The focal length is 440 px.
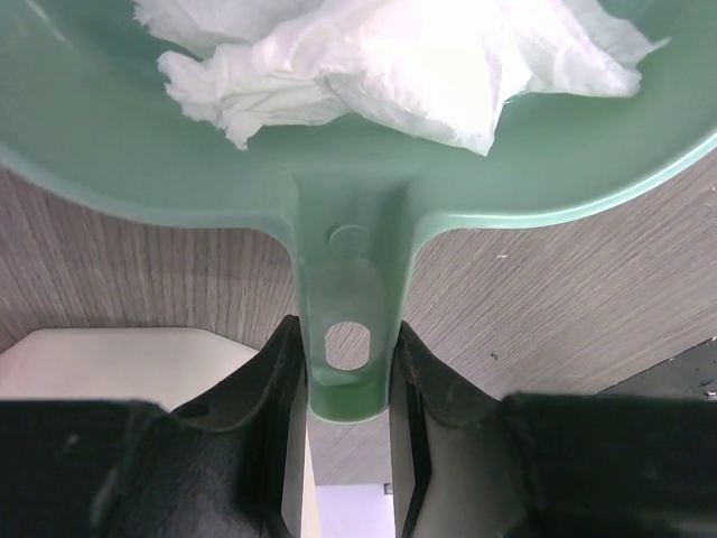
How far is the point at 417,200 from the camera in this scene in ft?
0.298

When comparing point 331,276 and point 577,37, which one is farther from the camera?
point 331,276

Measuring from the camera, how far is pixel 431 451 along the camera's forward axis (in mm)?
60

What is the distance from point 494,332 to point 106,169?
0.606 feet

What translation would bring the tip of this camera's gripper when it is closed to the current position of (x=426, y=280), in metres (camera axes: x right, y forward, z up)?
(0.030, 0.024, 0.015)

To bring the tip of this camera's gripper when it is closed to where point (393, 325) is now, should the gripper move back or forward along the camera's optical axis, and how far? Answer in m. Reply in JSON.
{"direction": "back", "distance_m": 0.034}

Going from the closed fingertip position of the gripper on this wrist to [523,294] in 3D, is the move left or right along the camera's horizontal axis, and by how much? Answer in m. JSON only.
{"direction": "right", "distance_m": 0.074}

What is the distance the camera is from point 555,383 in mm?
296

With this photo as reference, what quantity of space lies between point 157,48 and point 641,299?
0.216 m

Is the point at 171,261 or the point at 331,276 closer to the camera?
the point at 331,276

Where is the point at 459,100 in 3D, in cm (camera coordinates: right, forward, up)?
(2.0, 8.8, 3.4)

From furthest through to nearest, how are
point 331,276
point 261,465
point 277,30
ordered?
point 331,276
point 277,30
point 261,465

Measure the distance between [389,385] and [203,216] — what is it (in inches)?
2.80

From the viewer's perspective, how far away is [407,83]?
0.084 m

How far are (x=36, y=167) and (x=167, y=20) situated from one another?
1.41 inches

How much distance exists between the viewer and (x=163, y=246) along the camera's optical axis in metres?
0.142

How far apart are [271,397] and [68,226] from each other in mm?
95

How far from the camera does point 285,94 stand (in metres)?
0.088

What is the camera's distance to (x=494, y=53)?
3.33 inches

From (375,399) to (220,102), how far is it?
0.291 feet

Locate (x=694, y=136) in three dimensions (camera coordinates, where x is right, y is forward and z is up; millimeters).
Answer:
(60, 78, 24)

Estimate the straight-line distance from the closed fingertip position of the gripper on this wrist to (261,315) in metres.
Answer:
0.051

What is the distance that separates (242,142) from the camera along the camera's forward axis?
95mm

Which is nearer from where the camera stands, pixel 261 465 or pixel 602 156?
pixel 261 465

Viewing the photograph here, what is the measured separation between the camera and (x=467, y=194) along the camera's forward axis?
0.297ft

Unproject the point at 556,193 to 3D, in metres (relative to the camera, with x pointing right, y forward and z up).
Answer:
(0.040, 0.089, 0.016)

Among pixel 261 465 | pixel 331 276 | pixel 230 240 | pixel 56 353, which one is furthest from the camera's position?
pixel 56 353
